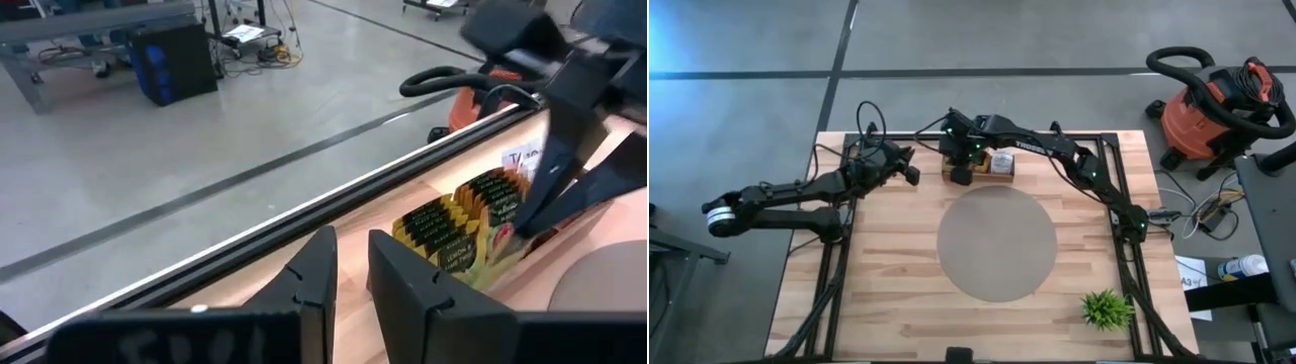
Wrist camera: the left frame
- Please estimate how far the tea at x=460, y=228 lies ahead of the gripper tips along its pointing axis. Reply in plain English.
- 13.2 centimetres or so.
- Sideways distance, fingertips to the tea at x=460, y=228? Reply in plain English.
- Roughly 9.4 centimetres right for the tea at x=460, y=228.
